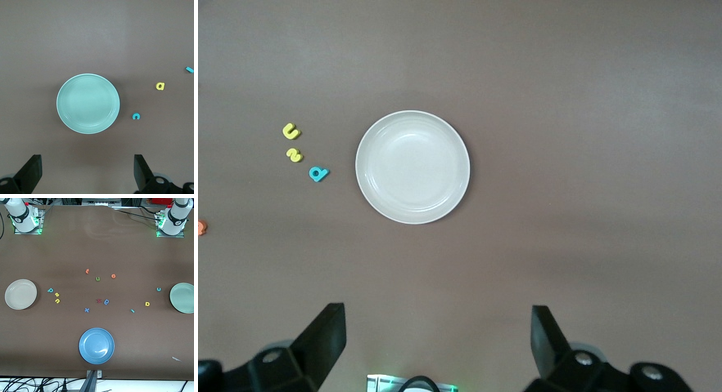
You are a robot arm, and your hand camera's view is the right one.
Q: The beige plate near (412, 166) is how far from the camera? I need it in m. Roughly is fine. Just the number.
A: 0.57
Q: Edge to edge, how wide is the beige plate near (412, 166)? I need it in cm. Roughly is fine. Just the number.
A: 20
